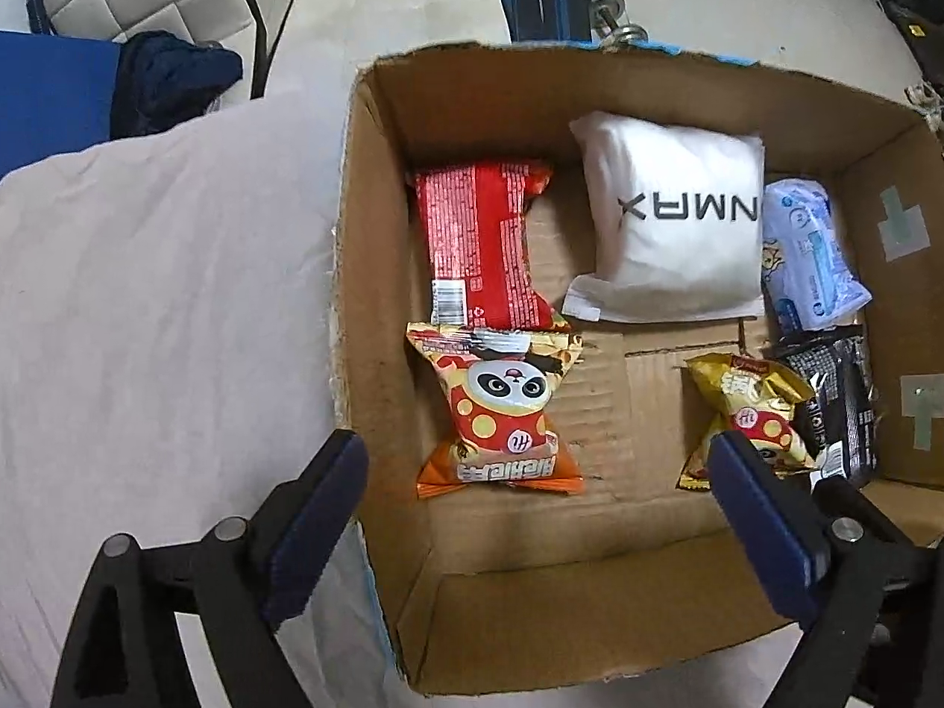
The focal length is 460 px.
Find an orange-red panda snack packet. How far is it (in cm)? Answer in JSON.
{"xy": [496, 377], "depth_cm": 20.6}
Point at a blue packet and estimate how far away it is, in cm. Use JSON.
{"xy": [812, 286], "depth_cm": 24.0}
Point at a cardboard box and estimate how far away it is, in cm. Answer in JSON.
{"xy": [501, 586], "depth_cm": 21.1}
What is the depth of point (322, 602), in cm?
21.4
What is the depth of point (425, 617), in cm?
16.8
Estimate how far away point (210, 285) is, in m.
0.244
